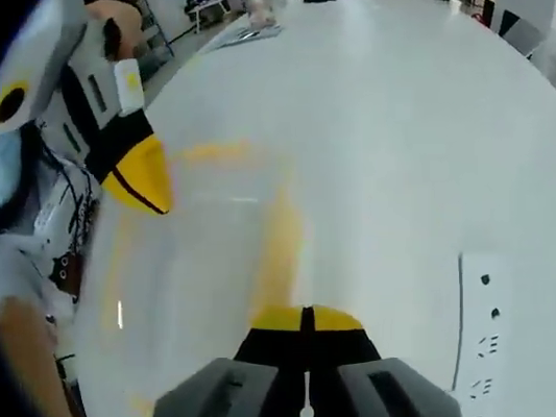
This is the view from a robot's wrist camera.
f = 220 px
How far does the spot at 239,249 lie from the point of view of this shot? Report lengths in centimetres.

About 20.2 centimetres.

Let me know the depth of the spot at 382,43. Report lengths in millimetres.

About 327 millimetres.

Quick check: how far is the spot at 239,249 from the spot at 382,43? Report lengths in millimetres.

About 476 millimetres.

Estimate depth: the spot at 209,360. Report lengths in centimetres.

About 16.1 centimetres.

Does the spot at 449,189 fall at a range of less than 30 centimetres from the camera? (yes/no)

Yes.

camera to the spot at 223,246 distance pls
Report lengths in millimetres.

About 208 millimetres.

